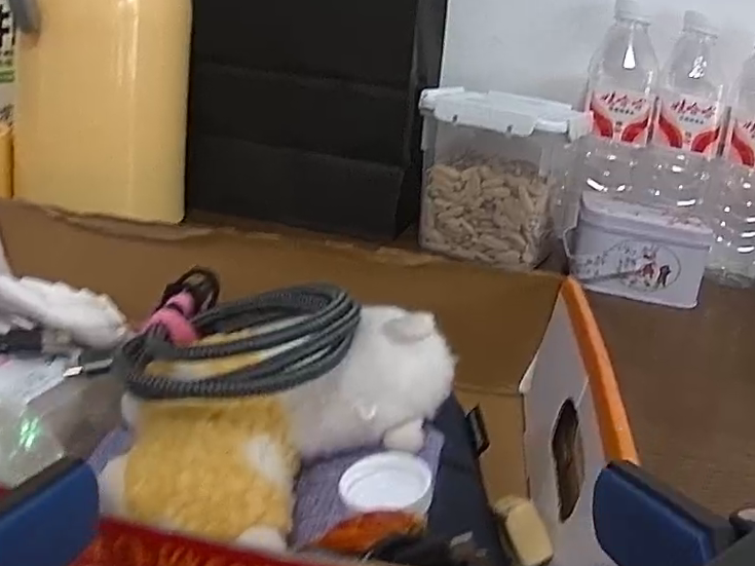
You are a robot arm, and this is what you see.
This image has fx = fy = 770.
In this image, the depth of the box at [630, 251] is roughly 54.8 centimeters.
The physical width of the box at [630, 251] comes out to 7.0 centimeters.
